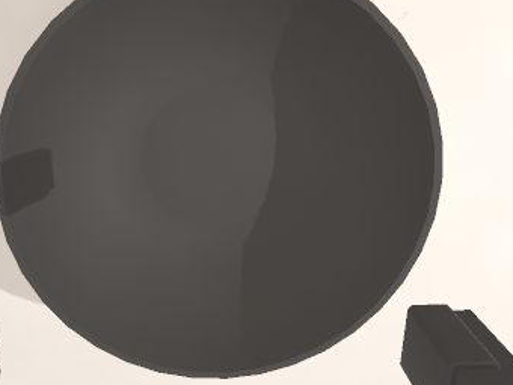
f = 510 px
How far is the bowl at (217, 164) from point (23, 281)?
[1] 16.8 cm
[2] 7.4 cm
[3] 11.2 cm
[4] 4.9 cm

[3]

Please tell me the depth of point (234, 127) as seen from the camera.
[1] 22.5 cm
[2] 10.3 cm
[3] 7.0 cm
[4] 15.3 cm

[1]

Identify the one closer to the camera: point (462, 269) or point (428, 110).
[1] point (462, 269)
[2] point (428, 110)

[2]

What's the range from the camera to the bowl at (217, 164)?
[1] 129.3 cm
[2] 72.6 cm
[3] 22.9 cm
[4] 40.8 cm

[3]

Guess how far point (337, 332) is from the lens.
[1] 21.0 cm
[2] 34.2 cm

[1]

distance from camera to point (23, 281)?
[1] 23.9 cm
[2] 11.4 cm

[1]

